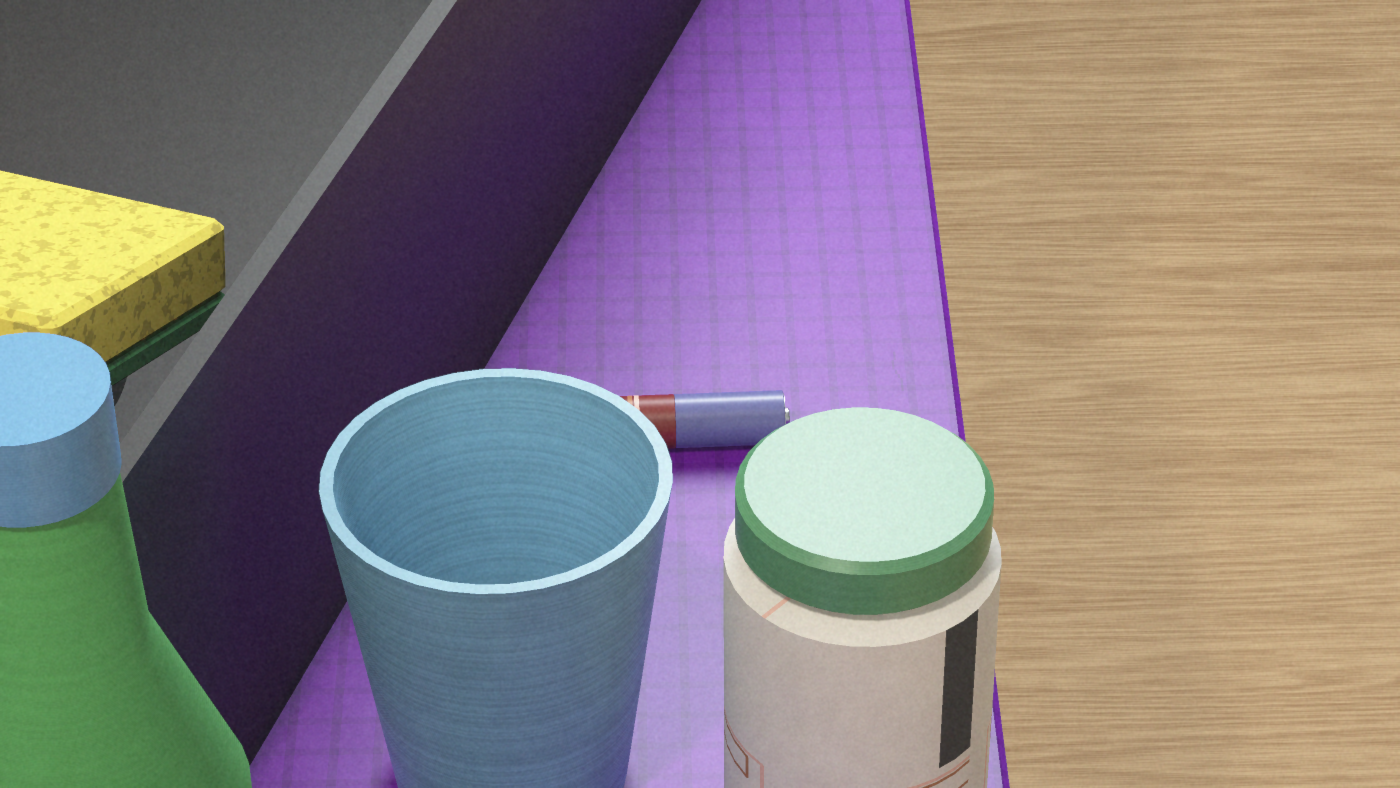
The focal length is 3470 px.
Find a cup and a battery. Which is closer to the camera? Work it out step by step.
Cup: at (501, 518), depth ≈ 81.5 cm
Battery: at (713, 417), depth ≈ 90.8 cm
Comparison: 81.5 < 90.8
Closer: cup
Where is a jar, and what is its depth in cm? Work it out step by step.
Location: (860, 607)
Endpoints: (724, 597), (998, 597)
Size in the image = 998 − 724 = 274 px
Actual size ≈ 5.9 cm
Depth = focal length × actual size ÷ size in the image = 3470 × 5.9 ÷ 274 = 74.7 cm
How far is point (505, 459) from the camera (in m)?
0.806
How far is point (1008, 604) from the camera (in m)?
2.134
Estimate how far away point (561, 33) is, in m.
0.956
